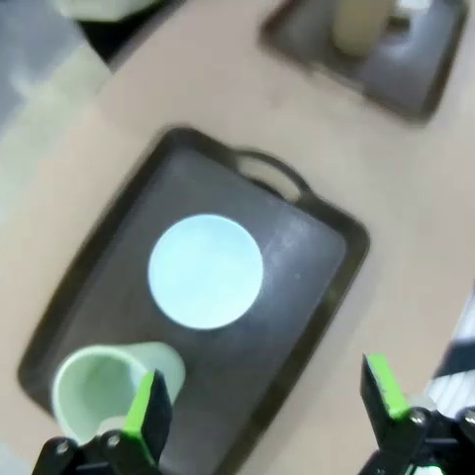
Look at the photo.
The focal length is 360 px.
depth to the light blue bowl: 35cm
distance from the light blue bowl located at (x=206, y=270) to the pale green tumbler located at (x=106, y=387): 15cm
the pale green tumbler depth (from camera): 31cm
the light blue bowl width, estimated: 12cm
